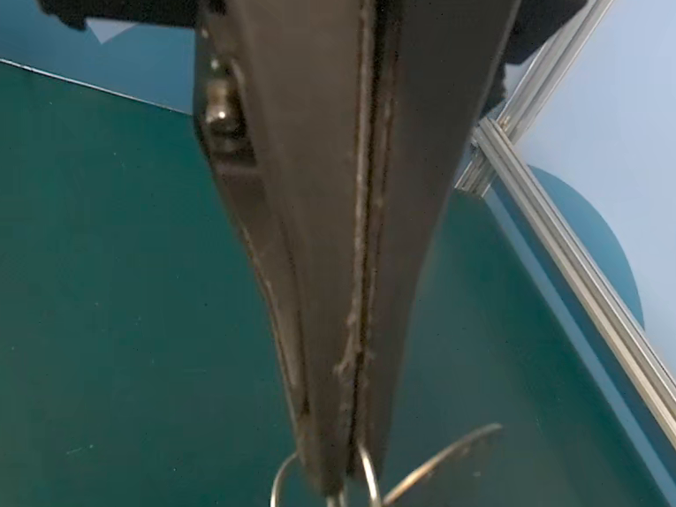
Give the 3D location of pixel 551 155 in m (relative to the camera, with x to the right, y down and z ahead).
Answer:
(0.316, -0.135, 0.856)

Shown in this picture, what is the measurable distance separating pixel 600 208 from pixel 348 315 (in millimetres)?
752

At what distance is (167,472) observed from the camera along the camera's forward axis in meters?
0.390

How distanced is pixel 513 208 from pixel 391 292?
2.592 feet

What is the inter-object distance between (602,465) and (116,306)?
47.8 cm

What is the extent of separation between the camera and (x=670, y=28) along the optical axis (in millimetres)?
713

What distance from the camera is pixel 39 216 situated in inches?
19.82

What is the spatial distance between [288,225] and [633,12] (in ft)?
2.740

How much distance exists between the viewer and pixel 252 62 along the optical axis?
3.35 inches

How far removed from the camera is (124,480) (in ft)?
1.230

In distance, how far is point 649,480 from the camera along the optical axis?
592mm

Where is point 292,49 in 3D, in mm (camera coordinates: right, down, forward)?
(-6, -27, 86)

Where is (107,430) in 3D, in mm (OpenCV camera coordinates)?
(-148, 108, 394)

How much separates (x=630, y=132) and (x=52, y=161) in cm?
66.2

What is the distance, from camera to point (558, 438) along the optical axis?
1.900 feet

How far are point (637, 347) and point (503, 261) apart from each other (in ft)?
0.742

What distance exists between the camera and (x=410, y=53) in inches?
3.52

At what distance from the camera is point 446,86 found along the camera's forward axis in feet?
0.302
